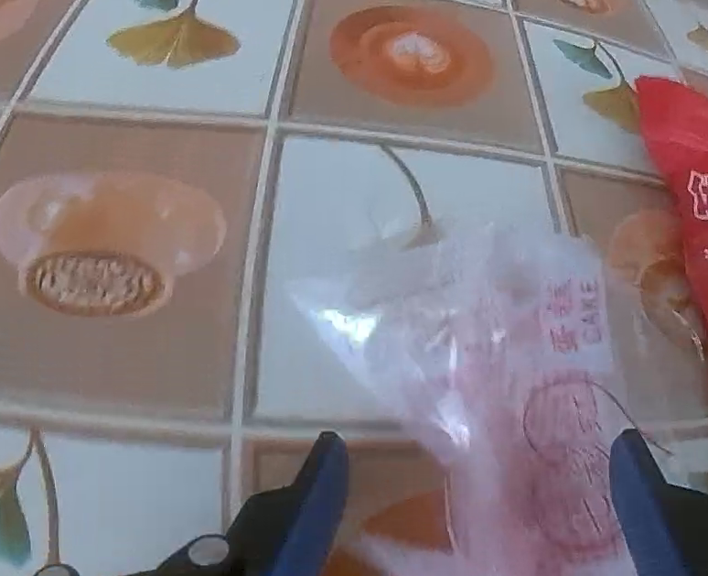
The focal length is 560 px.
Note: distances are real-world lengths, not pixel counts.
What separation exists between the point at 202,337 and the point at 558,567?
10.2cm

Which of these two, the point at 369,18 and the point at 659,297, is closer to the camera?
the point at 659,297

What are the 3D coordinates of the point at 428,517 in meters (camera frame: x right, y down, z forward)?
(0.016, 0.053, 0.123)

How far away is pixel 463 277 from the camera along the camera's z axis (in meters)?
0.14

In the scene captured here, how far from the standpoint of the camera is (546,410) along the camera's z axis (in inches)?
5.08

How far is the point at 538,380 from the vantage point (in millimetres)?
132

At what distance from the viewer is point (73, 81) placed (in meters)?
0.17

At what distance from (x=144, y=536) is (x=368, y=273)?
89 mm

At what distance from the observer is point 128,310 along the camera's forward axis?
13.9cm

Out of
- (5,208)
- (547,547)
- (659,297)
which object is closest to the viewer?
(547,547)

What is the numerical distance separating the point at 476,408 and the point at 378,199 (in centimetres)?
7.1

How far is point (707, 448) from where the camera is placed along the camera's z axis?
0.14 metres

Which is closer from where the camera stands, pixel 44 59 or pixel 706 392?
pixel 706 392

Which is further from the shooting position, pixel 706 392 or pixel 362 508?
pixel 706 392

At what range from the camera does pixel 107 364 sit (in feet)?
0.43

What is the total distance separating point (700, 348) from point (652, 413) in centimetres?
3.5

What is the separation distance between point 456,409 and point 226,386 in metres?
0.06

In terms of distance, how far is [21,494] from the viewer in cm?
11.1

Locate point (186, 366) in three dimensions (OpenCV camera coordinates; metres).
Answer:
(-0.042, 0.019, 0.134)

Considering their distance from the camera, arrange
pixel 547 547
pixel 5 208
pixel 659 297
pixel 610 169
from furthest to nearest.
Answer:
pixel 610 169, pixel 659 297, pixel 5 208, pixel 547 547

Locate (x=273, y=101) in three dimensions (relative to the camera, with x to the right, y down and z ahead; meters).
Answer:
(-0.029, -0.063, 0.184)

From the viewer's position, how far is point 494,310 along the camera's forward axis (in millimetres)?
139

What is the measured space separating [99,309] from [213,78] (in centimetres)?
9.2
